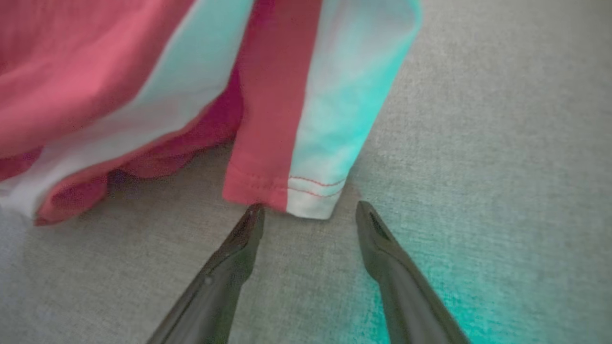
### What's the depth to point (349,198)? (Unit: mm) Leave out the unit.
107

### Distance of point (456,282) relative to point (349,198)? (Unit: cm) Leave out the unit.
5.2

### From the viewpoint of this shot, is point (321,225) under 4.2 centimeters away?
no

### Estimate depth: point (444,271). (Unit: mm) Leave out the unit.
87

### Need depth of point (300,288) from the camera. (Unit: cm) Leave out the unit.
9.3

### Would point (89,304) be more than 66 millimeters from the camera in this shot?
yes

